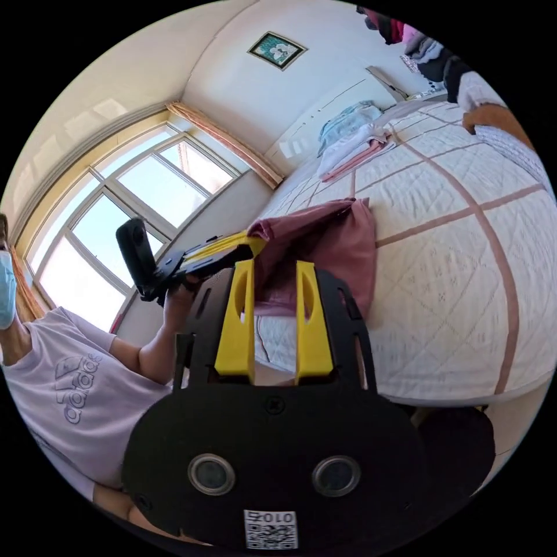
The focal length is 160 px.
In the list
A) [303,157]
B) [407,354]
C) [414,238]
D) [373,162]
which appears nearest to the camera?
[407,354]

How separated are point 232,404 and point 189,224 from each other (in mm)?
1963

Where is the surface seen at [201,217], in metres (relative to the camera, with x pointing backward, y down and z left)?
(-1.667, -0.758, 0.905)

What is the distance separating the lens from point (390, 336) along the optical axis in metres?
0.145

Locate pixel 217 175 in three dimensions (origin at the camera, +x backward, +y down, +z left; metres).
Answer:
(-2.097, -1.678, 0.963)

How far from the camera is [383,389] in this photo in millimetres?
123

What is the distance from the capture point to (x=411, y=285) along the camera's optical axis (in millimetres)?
140

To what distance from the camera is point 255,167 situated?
2083 millimetres

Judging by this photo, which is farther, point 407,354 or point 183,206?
point 183,206

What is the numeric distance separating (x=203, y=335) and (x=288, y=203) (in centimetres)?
98.4

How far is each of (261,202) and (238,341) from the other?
238.3cm

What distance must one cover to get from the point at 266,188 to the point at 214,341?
2.634 m

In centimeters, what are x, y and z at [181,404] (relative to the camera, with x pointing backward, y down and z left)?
(-4.1, 4.2, 3.4)

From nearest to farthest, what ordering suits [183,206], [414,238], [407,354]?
[407,354] < [414,238] < [183,206]

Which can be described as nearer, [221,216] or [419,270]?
[419,270]

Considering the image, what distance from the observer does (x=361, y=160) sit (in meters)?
0.416

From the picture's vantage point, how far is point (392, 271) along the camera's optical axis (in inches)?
6.59

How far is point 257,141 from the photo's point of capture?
1.967m

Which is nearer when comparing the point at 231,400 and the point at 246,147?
the point at 231,400

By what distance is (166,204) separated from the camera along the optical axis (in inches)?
63.40

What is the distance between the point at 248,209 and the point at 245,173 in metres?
0.741

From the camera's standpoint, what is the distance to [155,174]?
60.73 inches

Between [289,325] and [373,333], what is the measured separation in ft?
0.494
